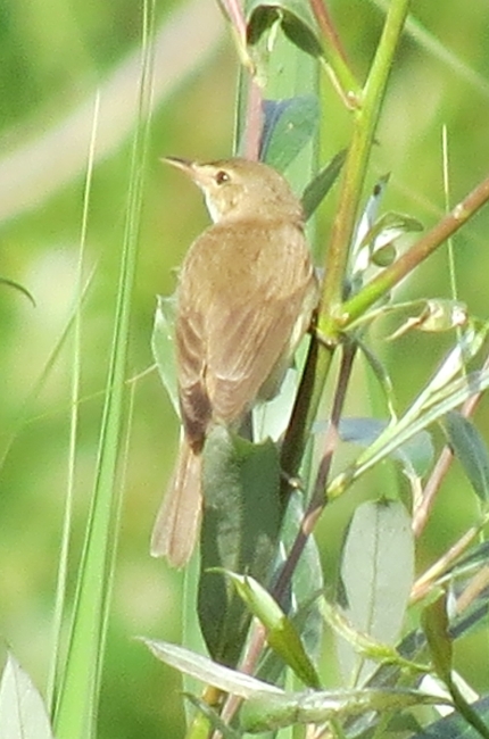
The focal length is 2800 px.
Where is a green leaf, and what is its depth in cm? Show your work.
Position in the image: (234, 533)
Edge pixels: (221, 661), (246, 440)
Size in the image = sqrt((246 - 221)**2 + (661 - 440)**2) = 222 px
Real size ~ 5.5 cm
Distance = focal length * real size / size in the image = 2800 * 5.5 / 222 = 69.4 cm
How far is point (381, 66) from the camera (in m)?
0.67
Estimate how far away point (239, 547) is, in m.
0.69
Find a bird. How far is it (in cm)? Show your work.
Position in the image: (233, 321)
Edge pixels: (179, 566), (264, 164)
Size in the image = sqrt((264 - 179)**2 + (566 - 164)**2) = 411 px
Real size ~ 13.1 cm
Distance = focal length * real size / size in the image = 2800 * 13.1 / 411 = 89.2 cm
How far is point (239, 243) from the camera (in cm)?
94.9
